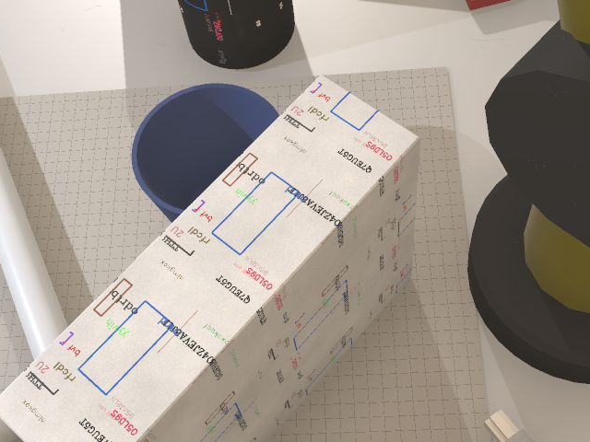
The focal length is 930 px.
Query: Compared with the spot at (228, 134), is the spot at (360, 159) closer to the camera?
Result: yes
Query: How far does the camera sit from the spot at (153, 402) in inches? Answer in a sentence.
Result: The estimated depth of the spot at (153, 402) from the camera is 14.7 in.
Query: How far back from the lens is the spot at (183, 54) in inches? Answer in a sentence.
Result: The estimated depth of the spot at (183, 54) from the camera is 25.7 in.
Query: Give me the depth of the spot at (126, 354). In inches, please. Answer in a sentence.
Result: The distance between the camera and the spot at (126, 354) comes out to 15.1 in.
